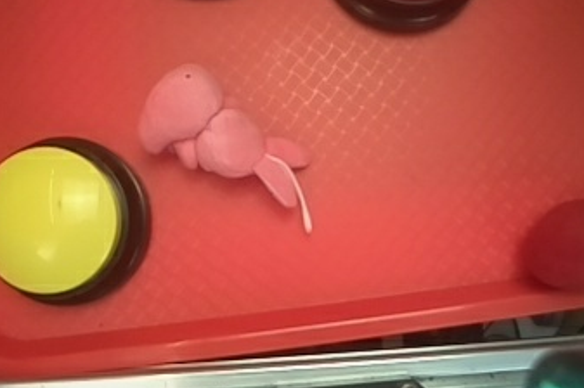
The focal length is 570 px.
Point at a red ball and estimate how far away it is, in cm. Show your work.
Location: (581, 243)
Edges: (578, 200), (578, 291)
Size in the image = 291 - 200 = 91 px
Physical size ≈ 4.6 cm
Depth = focal length · physical size / size in the image = 570 · 4.6 / 91 = 28.8 cm
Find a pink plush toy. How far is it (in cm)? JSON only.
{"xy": [212, 137], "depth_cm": 27.1}
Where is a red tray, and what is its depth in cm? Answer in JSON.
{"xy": [515, 158], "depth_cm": 30.4}
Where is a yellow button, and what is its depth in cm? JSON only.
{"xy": [51, 220], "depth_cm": 25.9}
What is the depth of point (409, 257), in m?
0.301
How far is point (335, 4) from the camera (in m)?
0.306
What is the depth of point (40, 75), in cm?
30.0
